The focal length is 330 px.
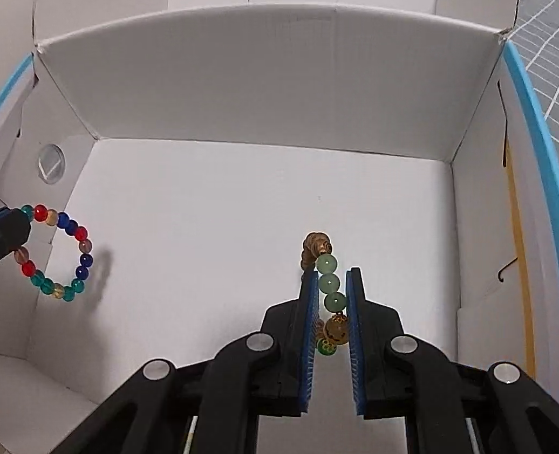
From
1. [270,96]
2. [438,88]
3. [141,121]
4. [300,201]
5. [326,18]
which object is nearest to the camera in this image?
[326,18]

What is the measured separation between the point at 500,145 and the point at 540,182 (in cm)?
4.8

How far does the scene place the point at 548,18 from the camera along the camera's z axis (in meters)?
0.364

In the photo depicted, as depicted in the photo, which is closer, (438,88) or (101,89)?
(438,88)

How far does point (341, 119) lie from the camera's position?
0.699 ft

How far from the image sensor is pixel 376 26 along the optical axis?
0.143 metres

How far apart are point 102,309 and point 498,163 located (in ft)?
0.893

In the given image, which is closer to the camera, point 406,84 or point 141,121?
point 406,84

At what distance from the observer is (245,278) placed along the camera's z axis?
0.214 m

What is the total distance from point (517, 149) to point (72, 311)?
0.307m

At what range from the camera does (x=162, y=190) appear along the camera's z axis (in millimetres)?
253

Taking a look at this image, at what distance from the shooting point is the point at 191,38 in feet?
0.566

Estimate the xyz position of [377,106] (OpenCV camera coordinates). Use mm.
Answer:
(61, -77, 195)

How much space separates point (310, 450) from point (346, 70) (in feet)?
0.736

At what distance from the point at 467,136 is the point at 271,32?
0.468 ft

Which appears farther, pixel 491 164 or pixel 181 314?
pixel 181 314

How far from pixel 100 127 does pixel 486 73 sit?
313mm

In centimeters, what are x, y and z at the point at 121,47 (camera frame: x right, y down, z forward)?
(-11.3, -11.6, 18.4)

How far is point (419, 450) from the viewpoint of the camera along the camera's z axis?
4.5 centimetres

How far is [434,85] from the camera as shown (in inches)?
6.56

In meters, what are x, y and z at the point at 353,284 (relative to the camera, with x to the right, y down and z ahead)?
(0.024, 0.020, 0.109)

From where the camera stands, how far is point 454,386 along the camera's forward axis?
0.192ft

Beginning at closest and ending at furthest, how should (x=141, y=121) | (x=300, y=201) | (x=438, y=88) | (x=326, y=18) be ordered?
(x=326, y=18)
(x=438, y=88)
(x=300, y=201)
(x=141, y=121)
